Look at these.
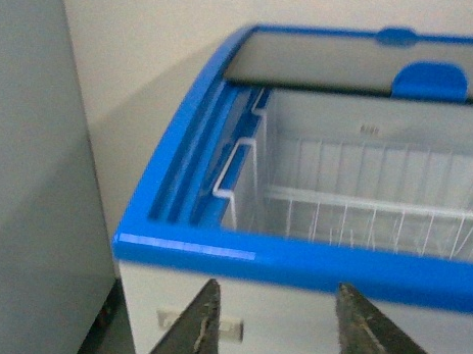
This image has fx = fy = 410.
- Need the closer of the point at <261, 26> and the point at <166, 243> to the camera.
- The point at <166, 243> is the nearer one.
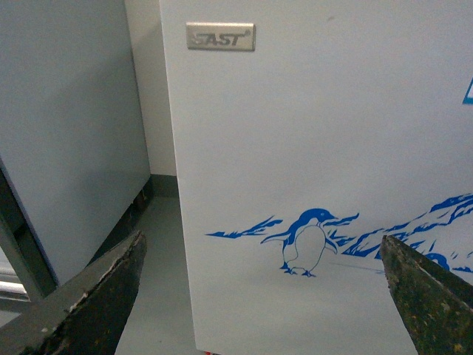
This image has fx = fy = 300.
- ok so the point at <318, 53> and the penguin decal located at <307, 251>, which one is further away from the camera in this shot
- My answer is the penguin decal located at <307, 251>.
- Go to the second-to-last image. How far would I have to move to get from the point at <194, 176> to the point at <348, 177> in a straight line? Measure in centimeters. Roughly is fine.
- Roughly 49 centimeters in a straight line.
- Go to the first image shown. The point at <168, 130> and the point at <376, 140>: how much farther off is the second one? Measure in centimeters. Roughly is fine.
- The gap is 37 centimeters.
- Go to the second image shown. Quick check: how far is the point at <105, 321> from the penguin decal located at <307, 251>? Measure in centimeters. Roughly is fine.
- Close to 38 centimeters.
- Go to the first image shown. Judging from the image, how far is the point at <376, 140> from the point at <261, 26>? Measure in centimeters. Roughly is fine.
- About 29 centimeters apart.
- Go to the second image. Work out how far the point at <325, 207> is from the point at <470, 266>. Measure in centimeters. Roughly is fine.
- Roughly 21 centimeters in a straight line.
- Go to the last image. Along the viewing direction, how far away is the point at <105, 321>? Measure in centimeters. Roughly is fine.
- Somewhere near 8 centimeters.
